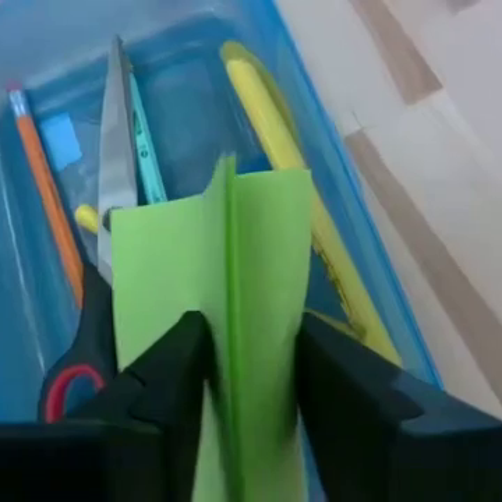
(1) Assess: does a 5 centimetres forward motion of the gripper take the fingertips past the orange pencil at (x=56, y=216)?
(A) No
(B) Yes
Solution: A
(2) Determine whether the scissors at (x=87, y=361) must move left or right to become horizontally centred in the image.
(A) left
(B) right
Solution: B
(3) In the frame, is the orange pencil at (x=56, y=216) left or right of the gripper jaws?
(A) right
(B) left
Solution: B
